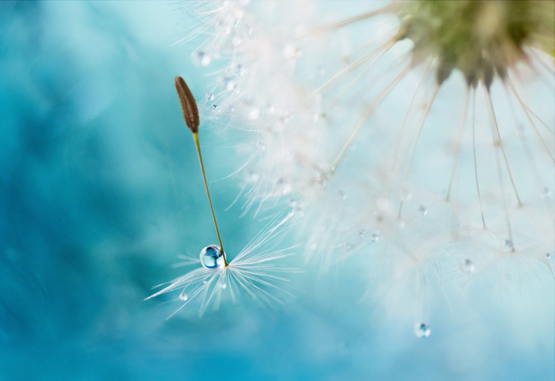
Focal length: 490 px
how long is the dandelion seed located at <215, 259> I make the dandelion seed located at <215, 259> about 1.6 centimetres.
In the real world, how wide is the dandelion seed located at <215, 259>? Roughly 1.1 centimetres.
At what distance from the camera does the brown seed pod appear? 2.6 centimetres.
